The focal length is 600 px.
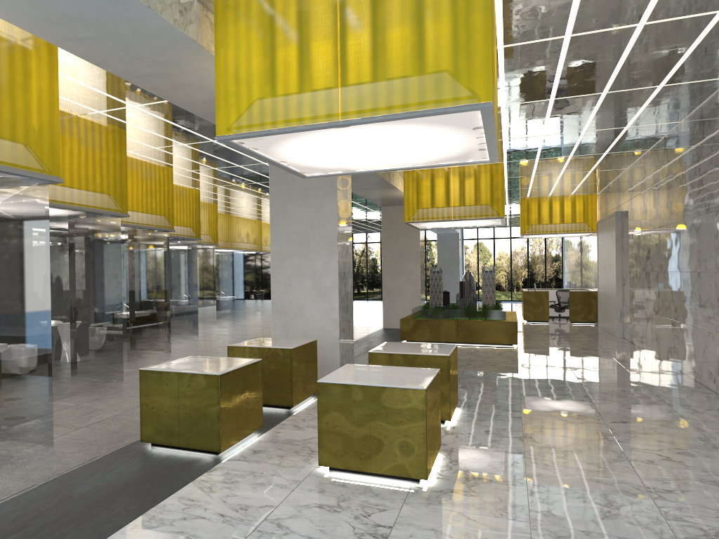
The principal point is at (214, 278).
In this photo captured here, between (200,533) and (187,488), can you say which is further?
(187,488)

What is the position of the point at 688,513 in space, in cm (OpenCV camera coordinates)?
(480, 238, 608)

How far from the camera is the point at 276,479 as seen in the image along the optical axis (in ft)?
23.7

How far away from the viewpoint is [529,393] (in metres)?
12.1

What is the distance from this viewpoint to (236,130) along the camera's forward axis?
7189 millimetres

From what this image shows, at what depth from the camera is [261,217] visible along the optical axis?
36820 mm

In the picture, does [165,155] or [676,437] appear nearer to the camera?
[676,437]

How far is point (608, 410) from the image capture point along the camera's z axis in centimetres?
1050

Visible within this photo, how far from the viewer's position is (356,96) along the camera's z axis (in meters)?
6.55

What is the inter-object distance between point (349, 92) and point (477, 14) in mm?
1423

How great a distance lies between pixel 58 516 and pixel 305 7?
618 centimetres

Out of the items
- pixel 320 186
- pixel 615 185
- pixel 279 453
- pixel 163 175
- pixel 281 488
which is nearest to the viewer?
pixel 281 488

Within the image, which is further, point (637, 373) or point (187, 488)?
point (637, 373)

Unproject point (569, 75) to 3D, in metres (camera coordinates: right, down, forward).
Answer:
(6.25, -3.57, 10.52)

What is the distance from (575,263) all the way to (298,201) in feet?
102

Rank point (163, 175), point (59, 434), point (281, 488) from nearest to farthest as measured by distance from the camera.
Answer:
point (281, 488) → point (59, 434) → point (163, 175)

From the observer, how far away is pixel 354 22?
21.5 ft

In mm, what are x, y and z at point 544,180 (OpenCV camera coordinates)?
(12668, -3749, 22936)

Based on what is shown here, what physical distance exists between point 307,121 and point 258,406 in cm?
446

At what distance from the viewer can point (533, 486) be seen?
690 centimetres

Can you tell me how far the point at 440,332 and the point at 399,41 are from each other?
51.1ft

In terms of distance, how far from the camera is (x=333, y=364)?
13.5 meters

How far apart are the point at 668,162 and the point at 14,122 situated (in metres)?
15.9
